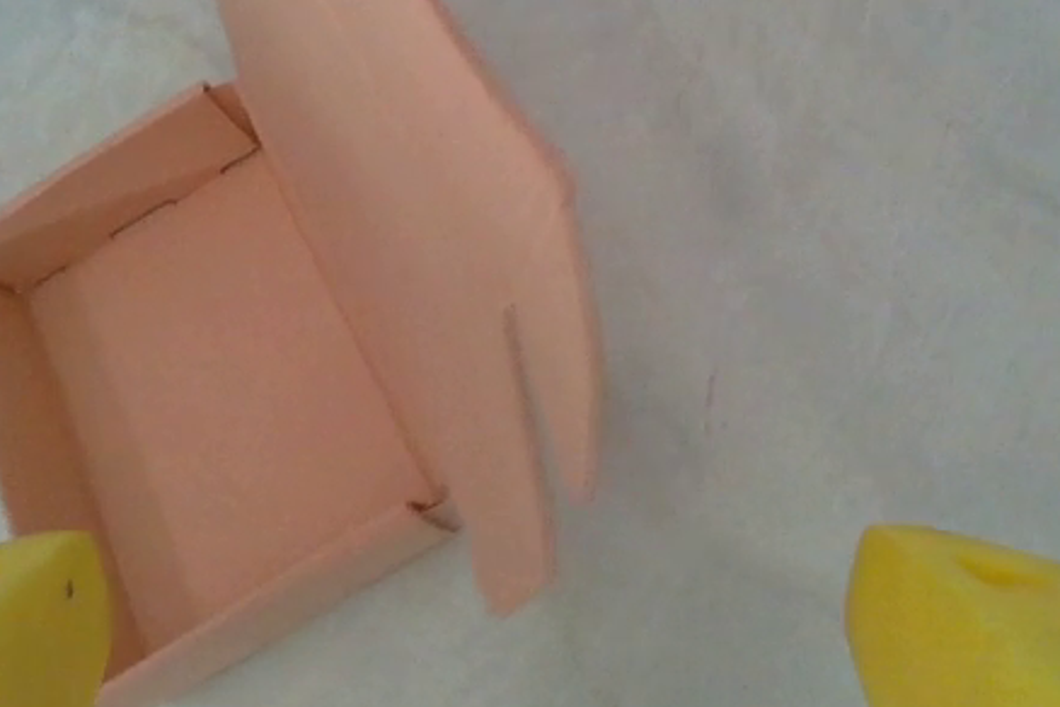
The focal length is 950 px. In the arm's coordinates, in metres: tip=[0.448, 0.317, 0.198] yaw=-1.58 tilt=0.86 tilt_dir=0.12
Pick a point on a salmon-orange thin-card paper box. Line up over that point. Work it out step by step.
Salmon-orange thin-card paper box: at (260, 340)
Where the gripper would land: (578, 599)
Error right in the image ≈ -0.098 m
Error up in the image ≈ 0.079 m
Image right, in the arm's axes = (cos(yaw), sin(yaw)) = (cos(-1.58), sin(-1.58)) = (-0.009, -1.000)
Image up, in the arm's axes = (-sin(yaw), cos(yaw)) = (1.000, -0.009)
Move = error right × image right + error up × image up = -0.098 × (-0.009, -1.000) + 0.079 × (1.000, -0.009) = (0.080, 0.097) m
Target = tip + move = (0.448, 0.317) + (0.080, 0.097) = (0.528, 0.414) m
Length of the move = √(0.080² + 0.097²) = 0.126 m
Lined up to begin with (within 0.02 m)? 0.126 ≥ 0.02, so no
